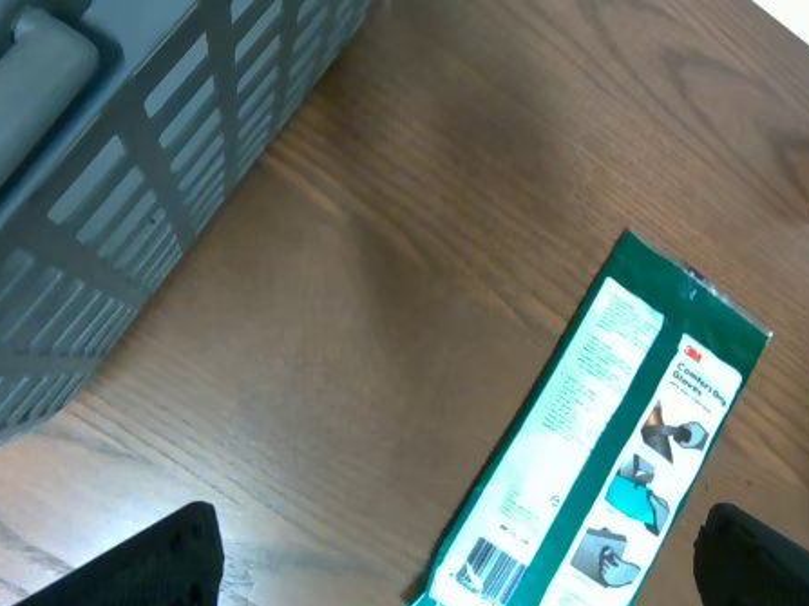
From the wrist camera's view, which side of the green package faces away from the gripper: right or left?
right
If the gripper sweeps from the far left of the camera view to the far right, does it pass the green package before or after passing its current position?
after
